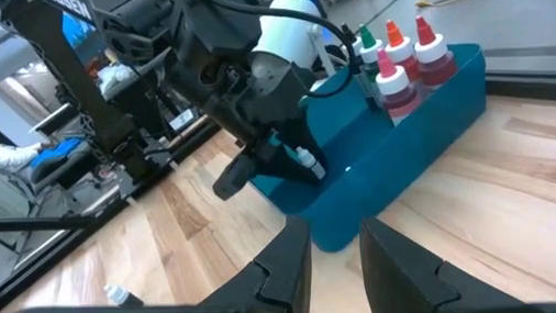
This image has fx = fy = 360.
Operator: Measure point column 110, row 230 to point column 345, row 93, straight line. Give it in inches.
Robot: 20.0 inches
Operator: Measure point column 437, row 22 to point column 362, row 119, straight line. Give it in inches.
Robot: 105.5 inches
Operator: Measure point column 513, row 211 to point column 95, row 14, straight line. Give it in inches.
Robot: 16.7 inches
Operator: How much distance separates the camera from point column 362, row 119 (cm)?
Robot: 48.9 centimetres
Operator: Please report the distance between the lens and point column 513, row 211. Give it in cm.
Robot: 25.9 centimetres
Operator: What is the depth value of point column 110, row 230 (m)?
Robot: 0.687 metres
